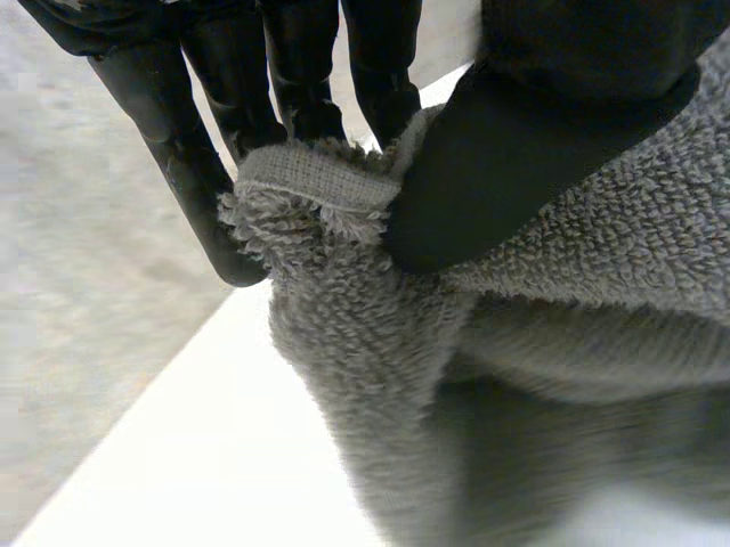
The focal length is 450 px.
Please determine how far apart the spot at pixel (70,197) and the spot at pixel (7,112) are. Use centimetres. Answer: Around 12.5 cm.
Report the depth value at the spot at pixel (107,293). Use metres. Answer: 0.630 m.
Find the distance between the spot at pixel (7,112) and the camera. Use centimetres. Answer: Maybe 57.8 cm.
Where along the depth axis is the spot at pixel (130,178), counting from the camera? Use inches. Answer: Approximately 25.9 in.
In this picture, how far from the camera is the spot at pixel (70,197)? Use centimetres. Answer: Around 61.1 cm.
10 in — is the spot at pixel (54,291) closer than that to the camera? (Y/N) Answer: N
